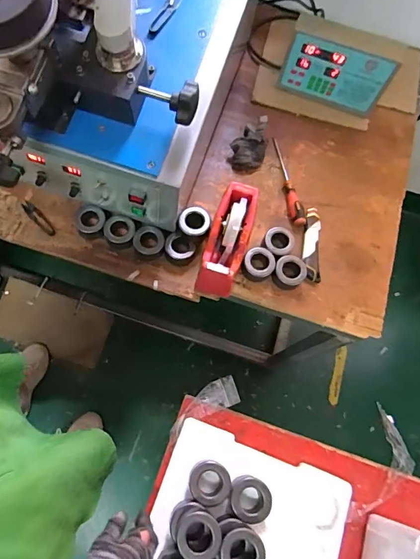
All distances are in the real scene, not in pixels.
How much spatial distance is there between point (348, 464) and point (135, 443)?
0.777m

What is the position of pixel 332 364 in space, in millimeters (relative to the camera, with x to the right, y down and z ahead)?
(401, 281, 1333)

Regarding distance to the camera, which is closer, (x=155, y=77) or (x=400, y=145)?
(x=155, y=77)

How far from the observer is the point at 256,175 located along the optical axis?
0.876m

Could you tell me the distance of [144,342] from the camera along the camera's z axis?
4.377ft

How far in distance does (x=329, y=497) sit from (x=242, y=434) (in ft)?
0.530

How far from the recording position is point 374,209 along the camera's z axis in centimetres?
87.7

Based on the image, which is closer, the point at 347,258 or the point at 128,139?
the point at 128,139

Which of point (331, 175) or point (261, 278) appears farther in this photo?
point (331, 175)

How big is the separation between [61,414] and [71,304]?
0.370 metres

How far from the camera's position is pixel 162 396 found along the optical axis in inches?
51.05

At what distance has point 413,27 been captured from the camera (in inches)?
39.94

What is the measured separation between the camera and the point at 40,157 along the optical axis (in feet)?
2.228

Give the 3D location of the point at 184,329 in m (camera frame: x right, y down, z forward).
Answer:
(-0.092, 0.173, 1.357)

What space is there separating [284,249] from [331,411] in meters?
0.759

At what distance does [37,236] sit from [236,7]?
1.851 feet

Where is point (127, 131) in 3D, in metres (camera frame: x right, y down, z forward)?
(-0.138, -0.245, 0.646)

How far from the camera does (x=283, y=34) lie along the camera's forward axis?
0.992m

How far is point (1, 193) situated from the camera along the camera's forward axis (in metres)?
0.793

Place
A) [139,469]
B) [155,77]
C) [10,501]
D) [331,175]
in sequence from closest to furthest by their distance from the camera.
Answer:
[10,501] → [155,77] → [331,175] → [139,469]

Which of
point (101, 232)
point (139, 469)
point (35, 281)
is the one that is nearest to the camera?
point (101, 232)

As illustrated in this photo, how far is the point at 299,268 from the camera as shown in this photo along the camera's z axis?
0.779 meters

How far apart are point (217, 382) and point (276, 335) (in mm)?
759
